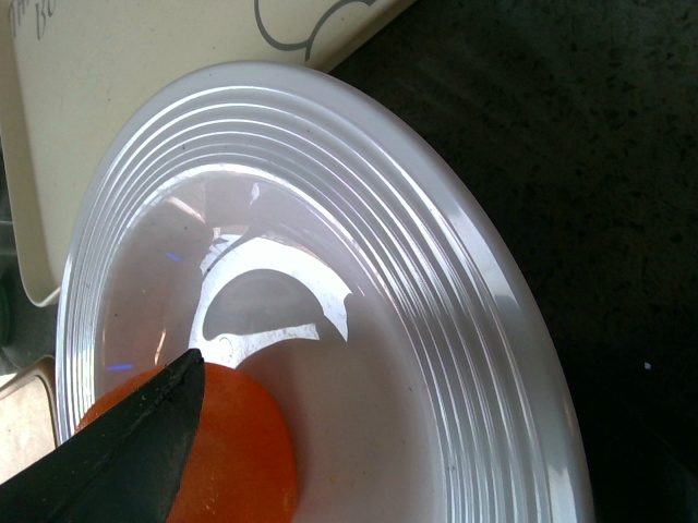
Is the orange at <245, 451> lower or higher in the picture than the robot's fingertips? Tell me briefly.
In the picture, the orange at <245, 451> appears lower than the robot's fingertips.
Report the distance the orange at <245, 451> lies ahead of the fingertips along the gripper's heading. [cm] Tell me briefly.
Approx. 0.6 centimetres.
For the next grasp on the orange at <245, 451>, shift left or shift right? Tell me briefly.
left
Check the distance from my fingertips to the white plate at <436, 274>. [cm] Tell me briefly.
2.8 centimetres.
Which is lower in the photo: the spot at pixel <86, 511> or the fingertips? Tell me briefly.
In the photo, the spot at pixel <86, 511> appears lower than the fingertips.
